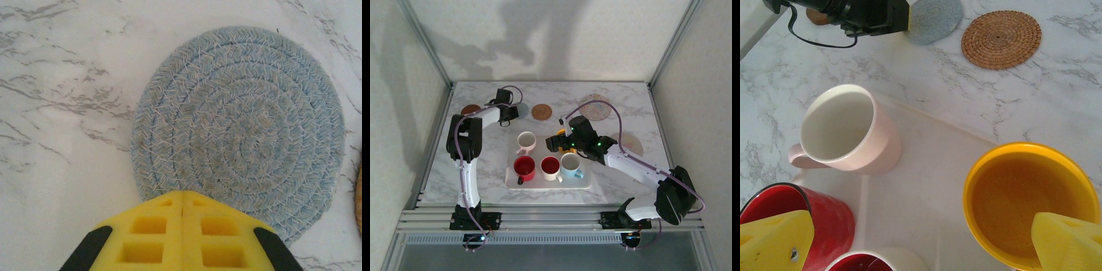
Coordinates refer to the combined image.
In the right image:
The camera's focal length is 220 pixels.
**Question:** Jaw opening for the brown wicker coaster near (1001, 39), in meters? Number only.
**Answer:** 0.108

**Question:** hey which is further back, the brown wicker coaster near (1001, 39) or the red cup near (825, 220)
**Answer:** brown wicker coaster

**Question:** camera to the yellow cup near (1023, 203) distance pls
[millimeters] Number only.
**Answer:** 221

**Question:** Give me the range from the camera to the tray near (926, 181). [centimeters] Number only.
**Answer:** 26.6

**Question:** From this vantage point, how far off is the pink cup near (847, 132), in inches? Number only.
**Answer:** 10.3

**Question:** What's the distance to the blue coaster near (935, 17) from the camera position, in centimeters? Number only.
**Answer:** 36.6

